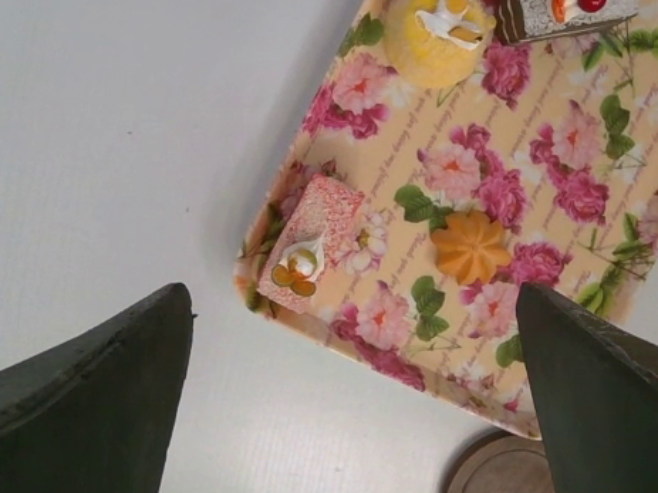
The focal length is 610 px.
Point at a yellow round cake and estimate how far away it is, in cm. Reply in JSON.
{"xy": [435, 30], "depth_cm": 29.6}
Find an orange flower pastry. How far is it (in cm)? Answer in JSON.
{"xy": [472, 253], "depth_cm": 33.6}
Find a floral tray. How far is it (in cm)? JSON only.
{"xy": [564, 144], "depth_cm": 34.5}
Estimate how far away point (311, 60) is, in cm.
32.3
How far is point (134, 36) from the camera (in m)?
0.307
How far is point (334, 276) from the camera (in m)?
0.331
